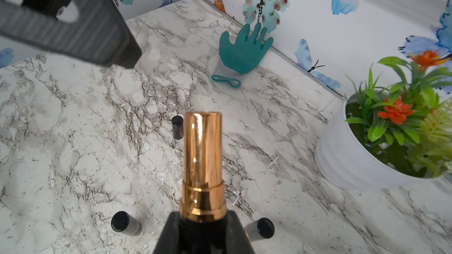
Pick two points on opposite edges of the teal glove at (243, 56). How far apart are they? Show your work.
True span ≈ 11.2 cm
Endpoints: (220, 40), (257, 65)
Apparent span = √((257 - 220)² + (65 - 40)²) = 45 px
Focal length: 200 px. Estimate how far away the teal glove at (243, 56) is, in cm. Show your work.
Distance from the camera = focal length · true span / apparent span = 200 · 11.2 / 45 = 49.8 cm
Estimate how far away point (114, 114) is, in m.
0.380
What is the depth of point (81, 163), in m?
0.325
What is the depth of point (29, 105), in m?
0.382
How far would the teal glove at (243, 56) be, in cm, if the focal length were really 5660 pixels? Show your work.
Distance from the camera = focal length · true span / apparent span = 5660 · 11.2 / 45 = 1408.7 cm
